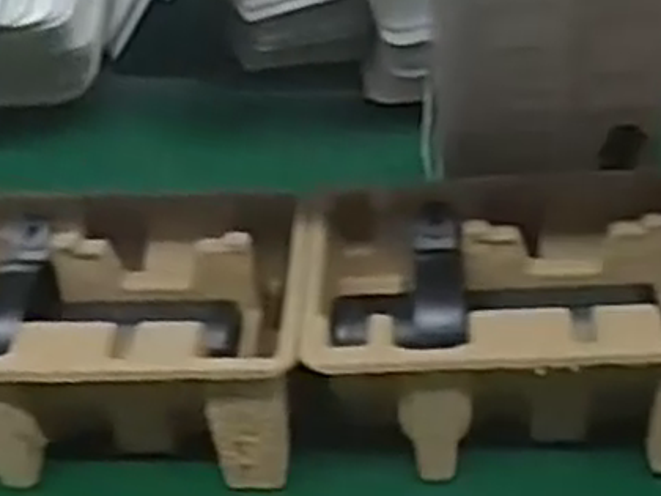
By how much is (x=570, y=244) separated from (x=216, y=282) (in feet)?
0.67

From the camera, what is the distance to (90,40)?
2.959 ft

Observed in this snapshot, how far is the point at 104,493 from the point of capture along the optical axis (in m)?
0.62

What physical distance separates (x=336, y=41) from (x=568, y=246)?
0.34m

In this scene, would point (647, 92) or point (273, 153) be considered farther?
point (273, 153)

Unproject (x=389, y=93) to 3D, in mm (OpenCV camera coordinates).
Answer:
(47, -123, 899)

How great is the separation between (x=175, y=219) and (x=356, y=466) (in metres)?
0.18

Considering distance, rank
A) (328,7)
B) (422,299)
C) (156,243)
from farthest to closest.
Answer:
(328,7)
(156,243)
(422,299)

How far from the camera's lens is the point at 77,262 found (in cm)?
63.1

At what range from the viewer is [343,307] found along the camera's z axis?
60.4cm

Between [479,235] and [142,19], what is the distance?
0.43 meters

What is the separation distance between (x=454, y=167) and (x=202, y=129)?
0.30m

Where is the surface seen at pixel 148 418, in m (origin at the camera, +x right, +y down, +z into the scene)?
(-0.101, 0.094, 0.628)

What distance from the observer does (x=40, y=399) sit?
0.61 metres

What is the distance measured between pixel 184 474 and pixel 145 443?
0.03m

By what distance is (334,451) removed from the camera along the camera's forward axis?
25.38 inches

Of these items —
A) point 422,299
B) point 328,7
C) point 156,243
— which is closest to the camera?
point 422,299

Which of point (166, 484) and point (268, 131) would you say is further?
point (268, 131)

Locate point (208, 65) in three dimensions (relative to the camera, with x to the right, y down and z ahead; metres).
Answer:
(-0.102, -0.152, 0.941)

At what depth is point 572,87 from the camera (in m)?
0.69

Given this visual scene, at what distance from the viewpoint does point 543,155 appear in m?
0.72

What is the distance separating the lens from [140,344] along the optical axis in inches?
22.15

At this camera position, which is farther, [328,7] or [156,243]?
[328,7]
